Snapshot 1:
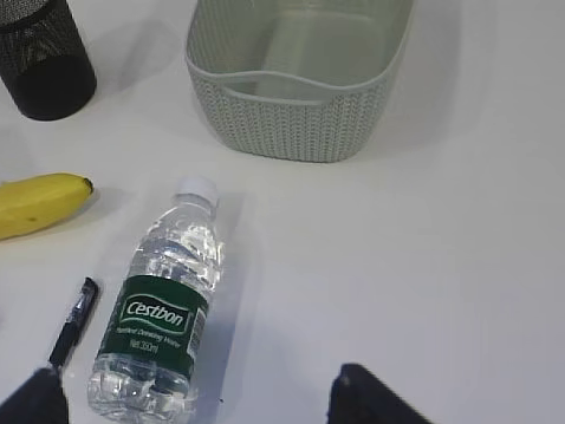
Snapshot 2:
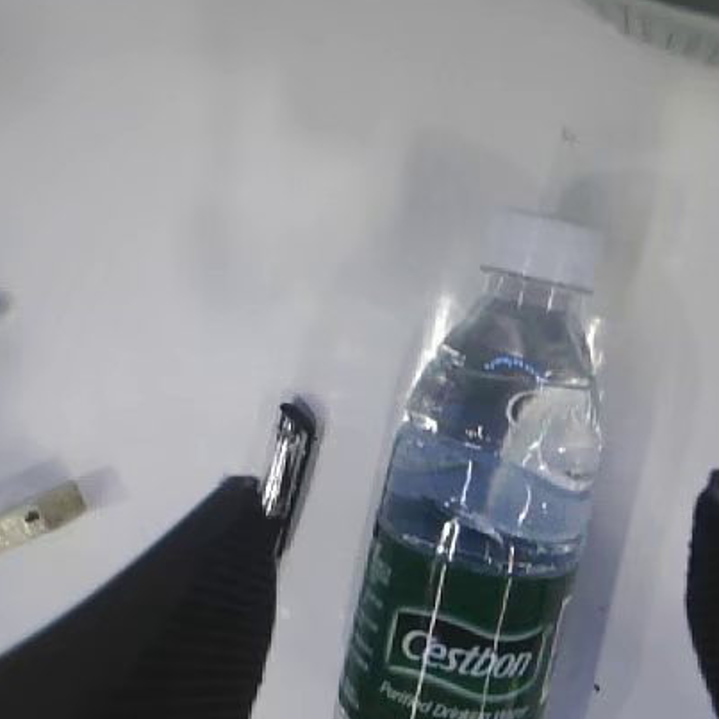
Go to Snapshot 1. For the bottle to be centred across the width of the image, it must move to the right.
